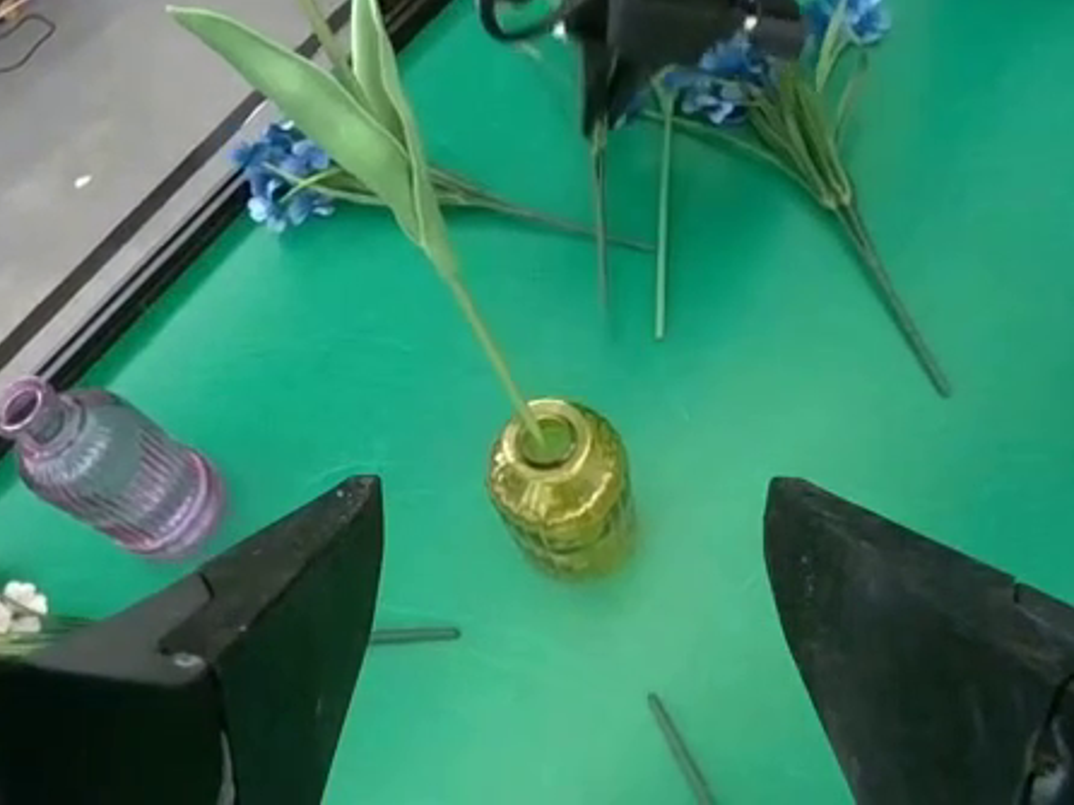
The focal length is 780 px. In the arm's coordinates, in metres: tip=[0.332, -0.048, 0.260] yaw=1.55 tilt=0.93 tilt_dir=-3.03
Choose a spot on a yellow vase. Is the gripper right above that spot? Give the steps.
Yellow vase: at (562, 490)
Spot straight below the gripper: (620, 759)
Error right in the picture ≈ -0.011 m
Error up in the picture ≈ 0.087 m
Picture right, in the arm's axes = (cos(yaw), sin(yaw)) = (cos(1.55), sin(1.55)) = (0.021, 1.000)
Picture up, in the arm's axes = (-sin(yaw), cos(yaw)) = (-1.000, 0.021)
Move = error right · picture right + error up · picture up = -0.011 · (0.021, 1.000) + 0.087 · (-1.000, 0.021) = (-0.087, -0.009) m
Goal = tip + move = (0.332, -0.048) + (-0.087, -0.009) = (0.245, -0.057) m
Length of the move = √((-0.087)² + (-0.009)²) = 0.087 m
Lined up (within 0.02 m)? 0.087 ≥ 0.02, so no
